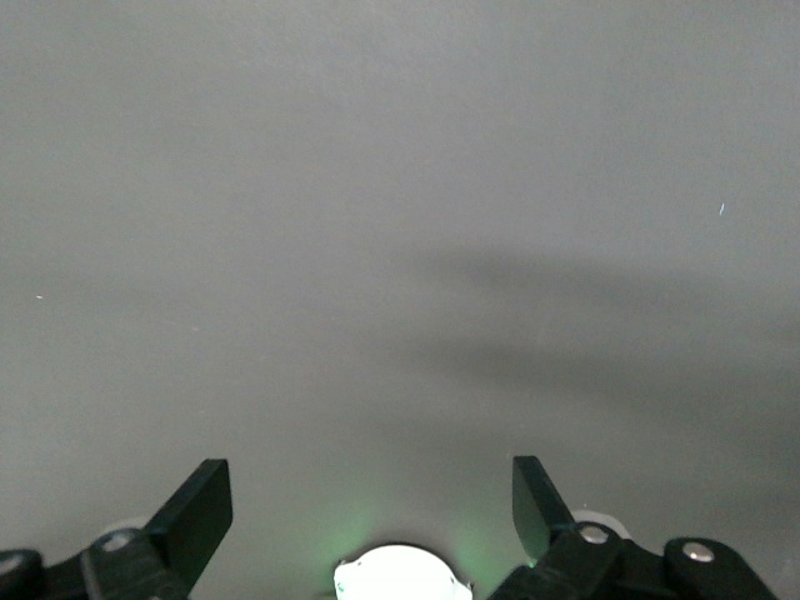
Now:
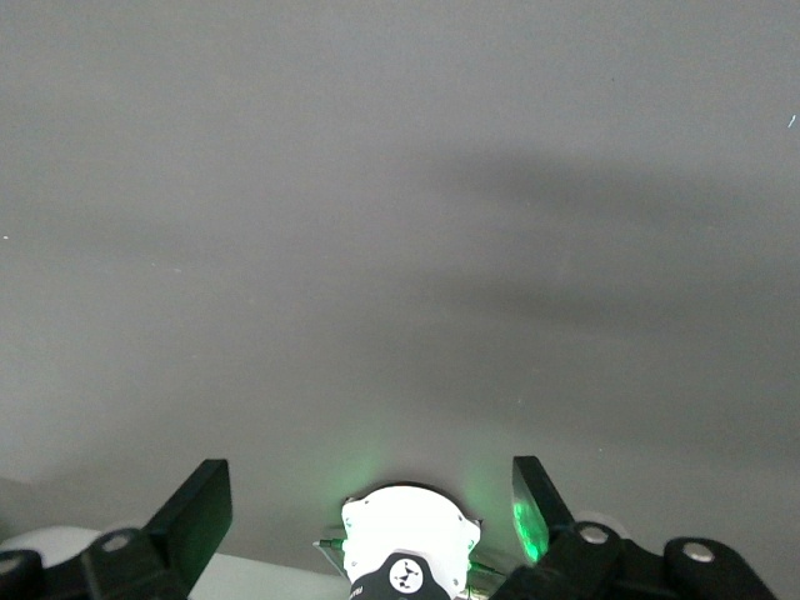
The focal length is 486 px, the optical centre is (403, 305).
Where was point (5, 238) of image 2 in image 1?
[38, 297]
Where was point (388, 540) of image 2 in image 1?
[381, 596]
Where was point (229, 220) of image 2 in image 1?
[247, 285]
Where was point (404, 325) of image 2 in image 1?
[401, 383]
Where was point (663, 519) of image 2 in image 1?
hidden
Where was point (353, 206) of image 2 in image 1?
[359, 275]
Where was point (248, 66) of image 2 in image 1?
[276, 157]
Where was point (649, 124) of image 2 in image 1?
[609, 210]
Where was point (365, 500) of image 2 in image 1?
[358, 562]
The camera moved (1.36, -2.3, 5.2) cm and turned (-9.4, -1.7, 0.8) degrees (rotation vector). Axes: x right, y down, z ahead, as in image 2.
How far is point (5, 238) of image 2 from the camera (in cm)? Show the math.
Same point in image 1: (38, 297)
Lens distortion: small
With the camera's turn undone = (38, 297) rotated by (9.4, 1.7, -0.8) degrees = (54, 222)
Parallax in x = 54 - 5 = 49 px
Pixels from centre = 54 - 403 = -349 px
Depth = (focal length * move right - pixels from centre * move ahead) / parallax = (486 * 1.36 - (-349) * 5.2) / 49 = (660.96 - (-1814.8)) / 49 = 2475.76 / 49 = 50.5 cm
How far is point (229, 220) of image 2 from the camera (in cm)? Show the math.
Same point in image 1: (247, 285)
Lens distortion: small
With the camera's turn undone = (247, 285) rotated by (9.4, 1.7, -0.8) degrees = (259, 207)
Parallax in x = 259 - 229 = 30 px
Pixels from centre = 259 - 403 = -144 px
Depth = (focal length * move right - pixels from centre * move ahead) / parallax = (486 * 1.36 - (-144) * 5.2) / 30 = (660.96 - (-748.8)) / 30 = 1409.76 / 30 = 47.0 cm
